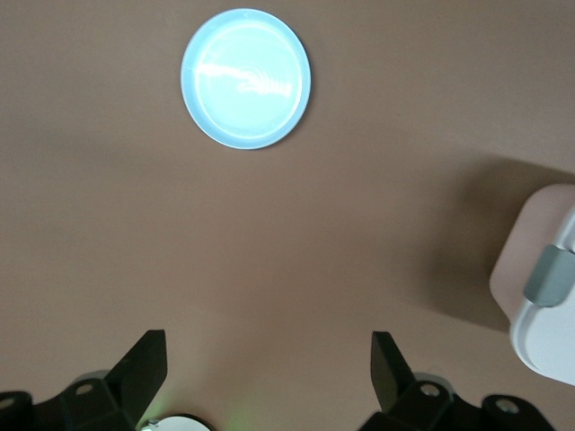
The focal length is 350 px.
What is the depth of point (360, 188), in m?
0.524
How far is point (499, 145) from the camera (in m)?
0.484
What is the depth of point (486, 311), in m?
0.550
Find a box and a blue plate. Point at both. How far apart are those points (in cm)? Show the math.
Box: at (539, 287), depth ~ 37.2 cm
Blue plate: at (244, 77), depth ~ 49.9 cm
Gap across the image ~ 43.5 cm
Depth gap = 49.9 - 37.2 = 12.7 cm
Total distance = sqrt(gap across the image**2 + depth gap**2) = sqrt(43.5**2 + 12.7**2) = 45.3 cm
